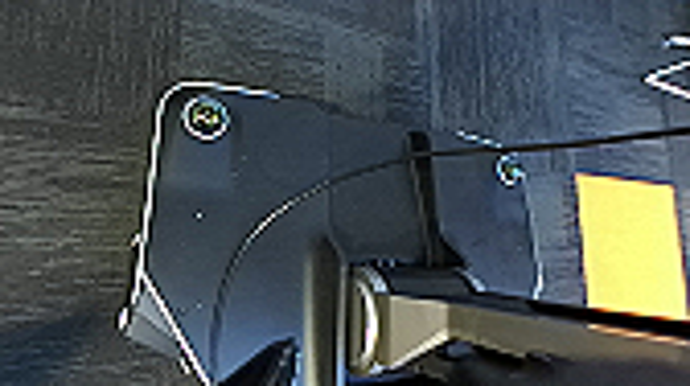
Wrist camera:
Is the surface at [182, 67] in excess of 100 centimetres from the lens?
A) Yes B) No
B
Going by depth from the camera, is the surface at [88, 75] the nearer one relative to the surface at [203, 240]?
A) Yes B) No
B
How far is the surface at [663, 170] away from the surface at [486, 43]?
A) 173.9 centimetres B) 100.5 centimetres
B
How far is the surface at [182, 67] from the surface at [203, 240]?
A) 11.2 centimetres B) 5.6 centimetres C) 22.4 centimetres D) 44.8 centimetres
D
